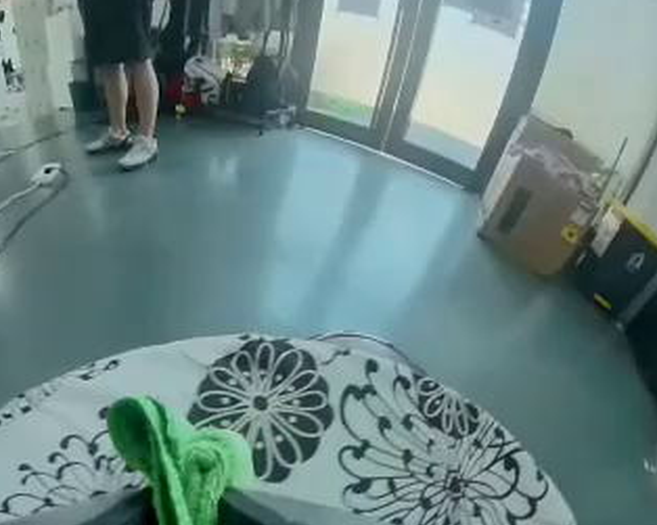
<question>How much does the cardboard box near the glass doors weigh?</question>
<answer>I can't tell the box's weight from this photo.</answer>
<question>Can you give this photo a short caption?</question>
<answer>A bright room with glass doors</answer>
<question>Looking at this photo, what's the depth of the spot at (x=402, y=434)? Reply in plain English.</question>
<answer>Close to 0.18 meters.</answer>
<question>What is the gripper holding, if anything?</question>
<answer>A green cloth</answer>
